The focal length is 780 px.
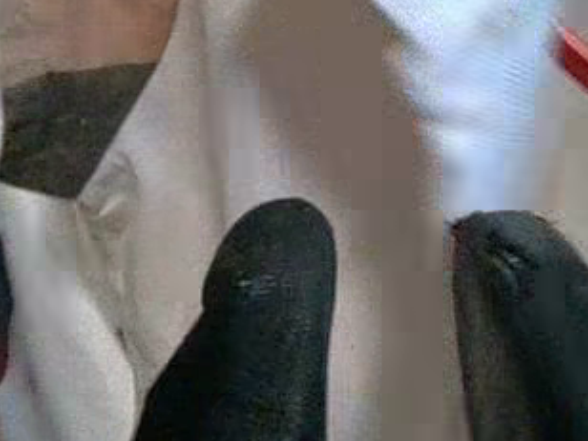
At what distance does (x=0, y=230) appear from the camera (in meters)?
0.373

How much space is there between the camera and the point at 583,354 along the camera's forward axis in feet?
0.218

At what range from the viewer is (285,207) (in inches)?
3.84

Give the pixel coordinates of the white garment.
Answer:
(359, 6)

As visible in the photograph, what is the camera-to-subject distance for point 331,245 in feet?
0.304

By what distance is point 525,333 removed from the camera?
0.072 meters

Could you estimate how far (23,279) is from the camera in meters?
0.372

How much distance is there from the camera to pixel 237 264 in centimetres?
8.2

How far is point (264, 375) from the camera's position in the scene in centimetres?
6.7

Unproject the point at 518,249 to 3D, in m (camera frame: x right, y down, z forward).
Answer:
(0.024, 0.003, 0.080)

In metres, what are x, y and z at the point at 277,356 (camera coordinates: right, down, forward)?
(-0.001, 0.012, 0.069)
